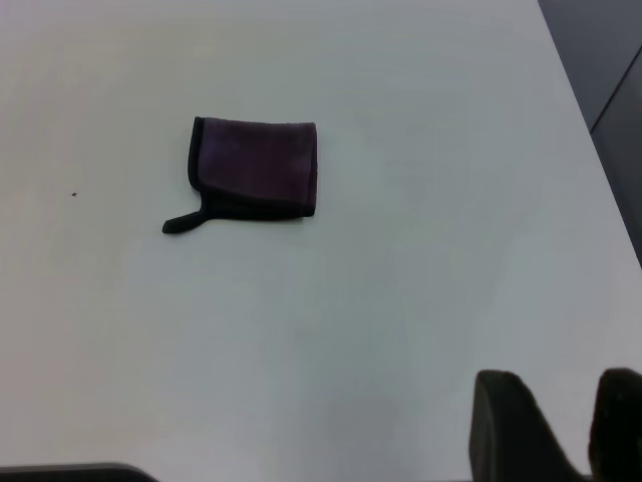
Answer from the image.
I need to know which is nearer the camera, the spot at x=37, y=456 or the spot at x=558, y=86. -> spot at x=37, y=456
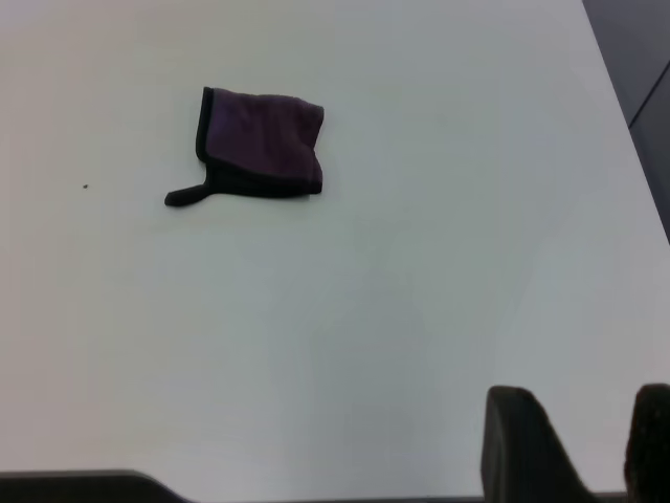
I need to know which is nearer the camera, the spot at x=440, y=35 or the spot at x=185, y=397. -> spot at x=185, y=397
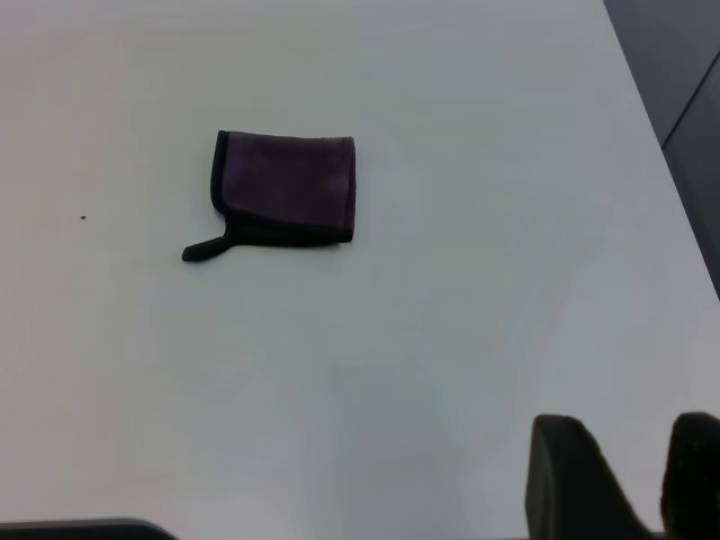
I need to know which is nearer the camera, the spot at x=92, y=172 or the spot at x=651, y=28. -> spot at x=92, y=172
